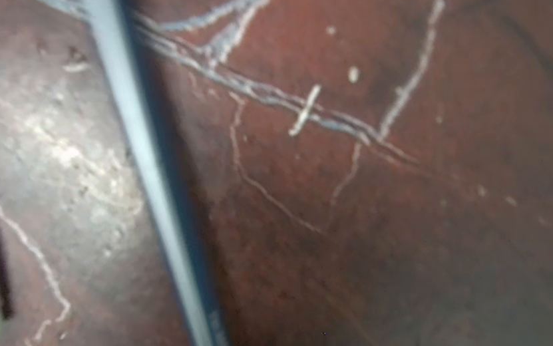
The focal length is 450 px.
viewer distance to the point at <369, 221> (cm) ... 9
viewer distance to the point at <88, 104> (cm) ... 8
viewer distance to the point at <322, 338> (cm) ... 10
viewer distance to the point at <187, 96> (cm) ... 8
